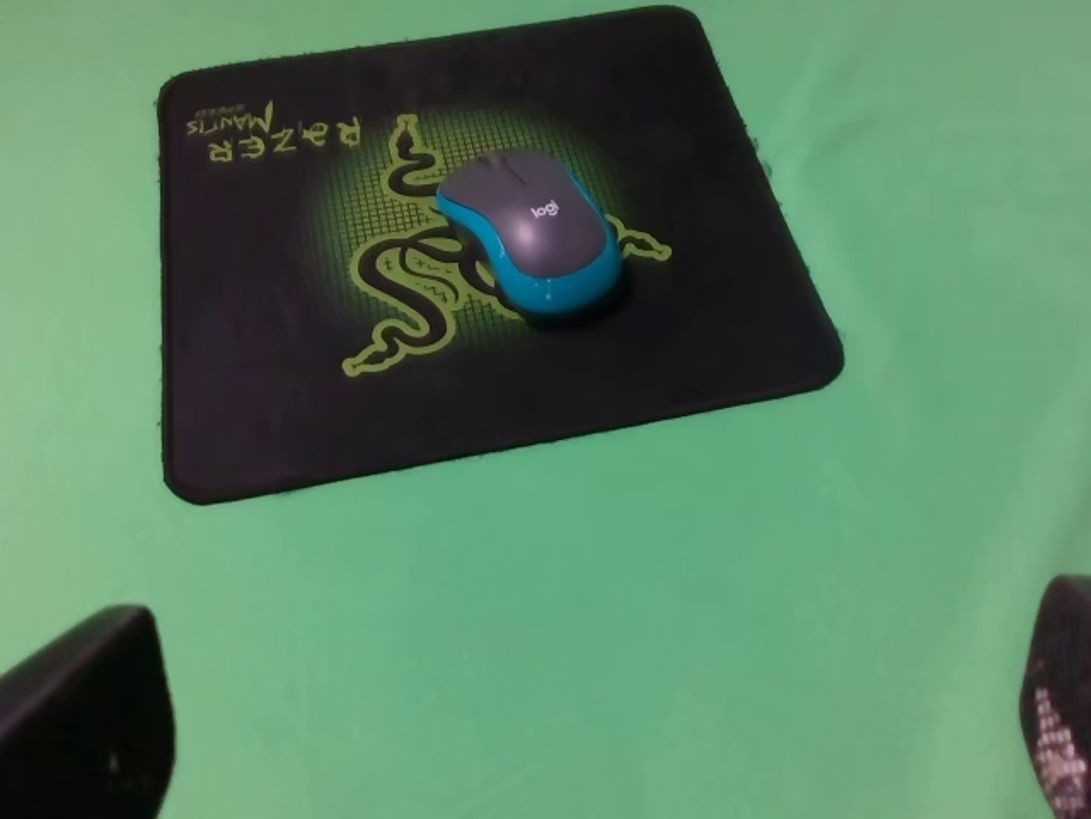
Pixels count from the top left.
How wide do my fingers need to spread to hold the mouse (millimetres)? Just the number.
50
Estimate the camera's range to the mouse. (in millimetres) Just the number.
416
